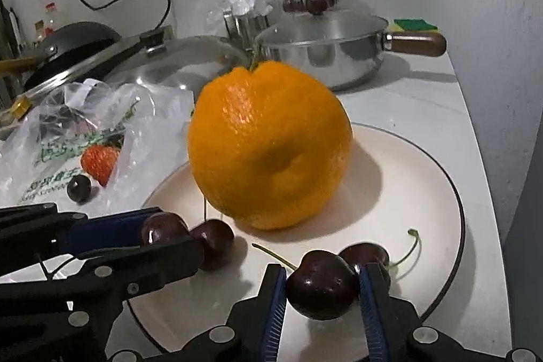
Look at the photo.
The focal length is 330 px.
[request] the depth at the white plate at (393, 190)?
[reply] 7.9 inches.
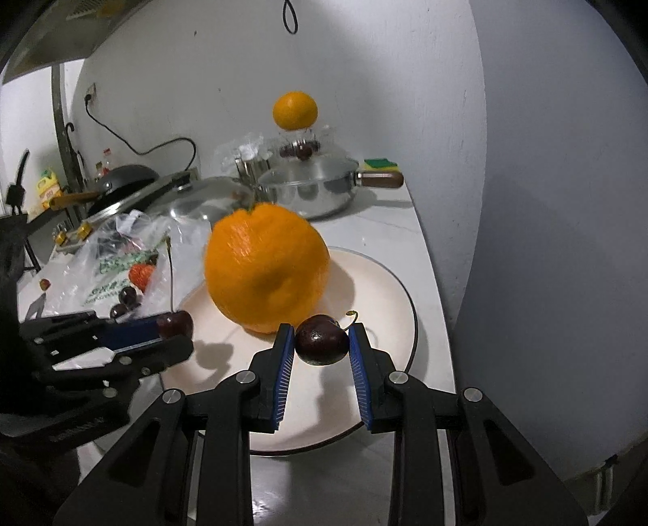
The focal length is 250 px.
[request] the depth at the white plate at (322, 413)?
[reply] 4.8 inches.
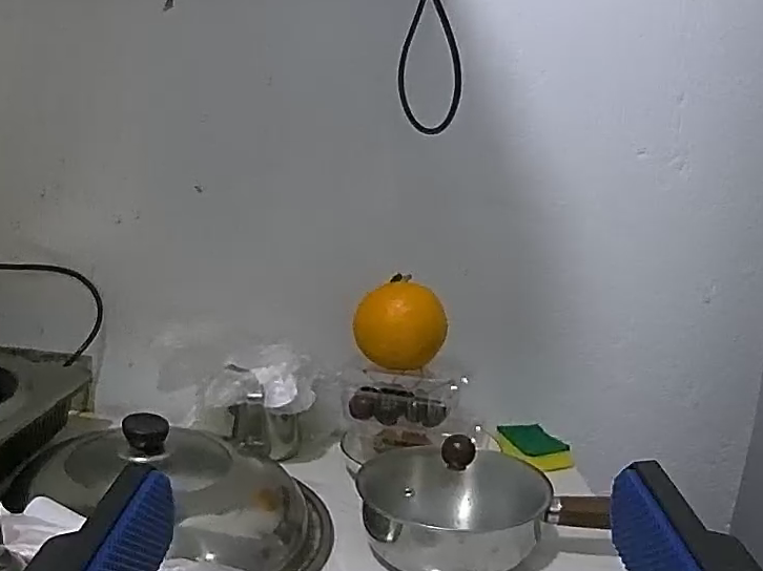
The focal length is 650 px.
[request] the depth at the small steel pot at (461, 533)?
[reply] 17.9 inches.
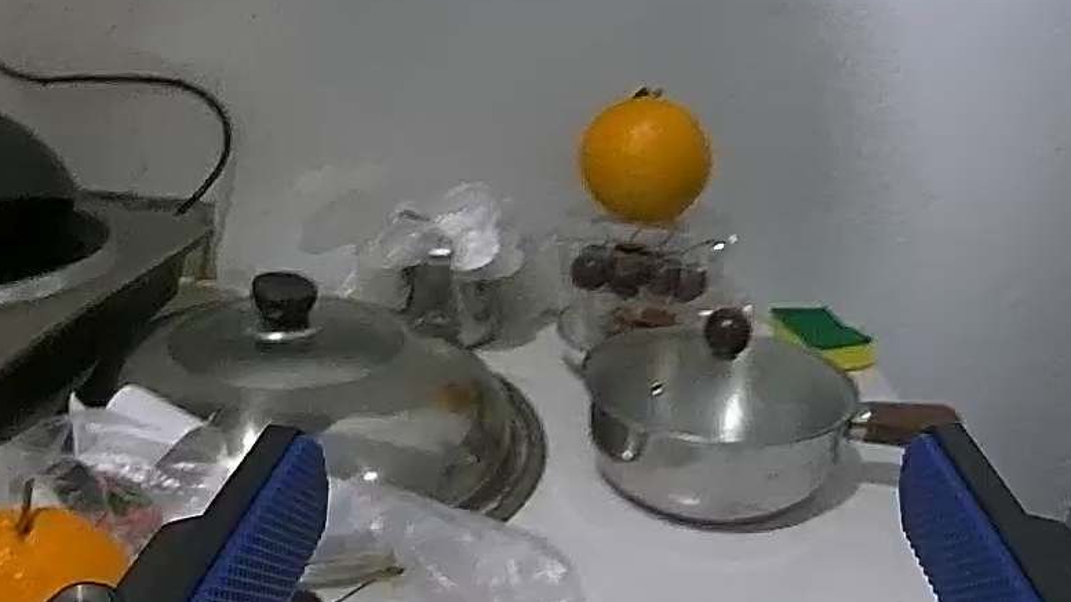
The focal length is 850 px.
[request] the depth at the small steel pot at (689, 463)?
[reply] 17.0 inches.
